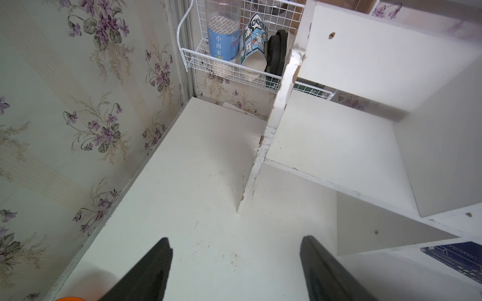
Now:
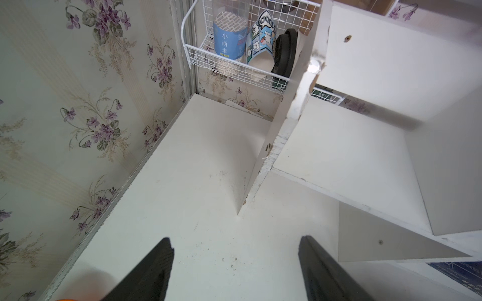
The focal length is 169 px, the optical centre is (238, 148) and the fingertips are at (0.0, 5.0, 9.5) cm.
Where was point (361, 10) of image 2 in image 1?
[345, 9]
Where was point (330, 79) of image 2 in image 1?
[319, 74]
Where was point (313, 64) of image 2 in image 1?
[295, 56]
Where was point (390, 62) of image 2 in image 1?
[373, 56]
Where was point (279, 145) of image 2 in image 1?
[269, 135]
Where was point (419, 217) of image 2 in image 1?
[407, 200]
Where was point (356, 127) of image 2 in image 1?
[347, 120]
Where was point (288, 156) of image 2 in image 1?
[281, 147]
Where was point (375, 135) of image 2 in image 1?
[365, 127]
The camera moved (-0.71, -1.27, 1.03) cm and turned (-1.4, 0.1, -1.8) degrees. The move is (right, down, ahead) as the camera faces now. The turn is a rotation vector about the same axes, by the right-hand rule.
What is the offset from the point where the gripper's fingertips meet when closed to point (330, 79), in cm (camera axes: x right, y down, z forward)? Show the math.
In image 1: (319, 74)
Lens distortion: small
Without the rotation = (319, 74) rotated by (1.4, -0.1, 1.8) degrees = (322, 72)
Shift in x = 322 − 330 = -8 px, too small to triangulate
Estimated depth ≈ 22.6 cm
Right of the camera ≈ 12.4 cm
Down from the camera ≈ -8.6 cm
Offset = (right, down, depth) − fingertips = (12.4, -8.6, 22.6) − (0.0, 5.0, 9.5) = (12.4, -13.6, 13.1) cm
Is that point where the fingertips would close? no
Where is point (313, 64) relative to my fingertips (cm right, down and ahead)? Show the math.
In image 1: (295, 56)
Lens distortion: small
Without the rotation = (295, 56) rotated by (1.4, -0.1, 1.8) degrees = (298, 53)
Shift in x = 298 − 313 = -15 px
Pixels from centre = 298 − 238 = 60 px
Depth = (focal length × move right − pixels from centre × move ahead) / shift = (169 × (-0.71) − 60 × 1.03) / (-15) = (-119.99 − 61.8) / (-15) = -181.79 / (-15) = 12.1 cm
Right of the camera ≈ 5.4 cm
Down from the camera ≈ -5.7 cm
Offset = (right, down, depth) − fingertips = (5.4, -5.7, 12.1) − (0.0, 5.0, 9.5) = (5.4, -10.7, 2.6) cm
Is that point where the fingertips would close? no
